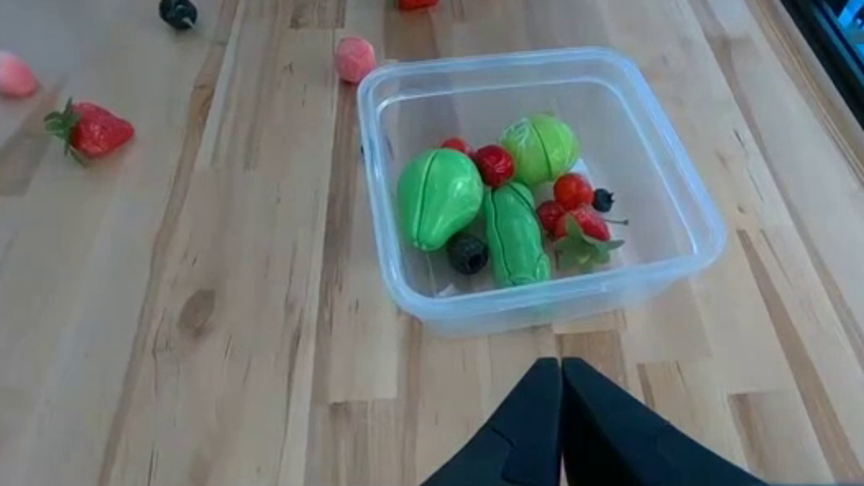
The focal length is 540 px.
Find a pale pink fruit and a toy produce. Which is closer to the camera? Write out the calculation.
Pale pink fruit: at (357, 56), depth ≈ 39.0 cm
Toy produce: at (441, 183), depth ≈ 30.2 cm
Compare the depths: 30.2 < 39.0
Answer: toy produce
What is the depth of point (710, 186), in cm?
38.0
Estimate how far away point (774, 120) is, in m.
0.423
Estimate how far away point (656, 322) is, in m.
0.318
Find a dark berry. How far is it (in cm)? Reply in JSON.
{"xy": [465, 248], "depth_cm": 31.5}
